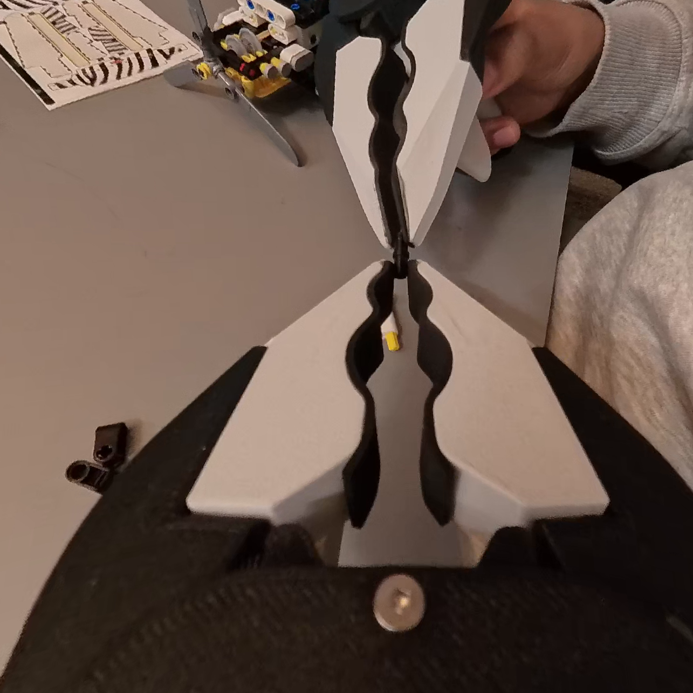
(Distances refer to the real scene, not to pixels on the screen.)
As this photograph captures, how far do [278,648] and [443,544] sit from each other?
0.411 feet

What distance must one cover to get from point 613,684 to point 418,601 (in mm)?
21

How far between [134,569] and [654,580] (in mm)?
68

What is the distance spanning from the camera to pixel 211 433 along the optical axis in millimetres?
81

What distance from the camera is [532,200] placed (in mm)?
245

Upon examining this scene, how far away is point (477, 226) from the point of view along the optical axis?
0.771 ft

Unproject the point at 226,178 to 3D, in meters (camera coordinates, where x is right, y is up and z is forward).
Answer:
(-0.065, 0.096, 0.248)

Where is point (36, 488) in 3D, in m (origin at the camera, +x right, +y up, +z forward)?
(-0.104, -0.047, 0.173)

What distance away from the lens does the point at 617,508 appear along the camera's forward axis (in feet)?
0.203

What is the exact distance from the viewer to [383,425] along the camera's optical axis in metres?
0.183

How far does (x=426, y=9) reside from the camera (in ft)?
0.500

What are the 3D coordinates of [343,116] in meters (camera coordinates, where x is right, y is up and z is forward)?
(0.000, 0.094, 0.170)

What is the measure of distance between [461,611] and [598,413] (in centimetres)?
4.5

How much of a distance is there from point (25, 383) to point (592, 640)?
0.685ft

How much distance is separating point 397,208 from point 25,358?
16.1 centimetres

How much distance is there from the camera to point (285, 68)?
0.238m

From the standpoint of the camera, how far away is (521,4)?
0.185 metres

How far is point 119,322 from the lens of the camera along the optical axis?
205 mm
